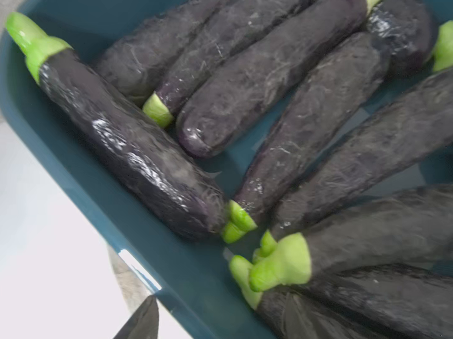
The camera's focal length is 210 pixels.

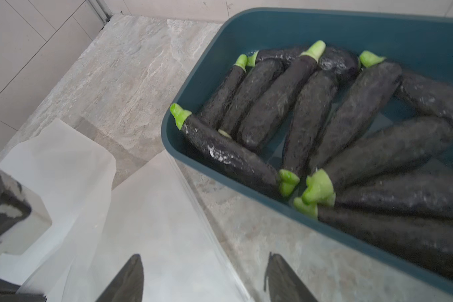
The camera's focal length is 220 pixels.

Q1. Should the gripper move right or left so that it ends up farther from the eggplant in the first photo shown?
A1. right

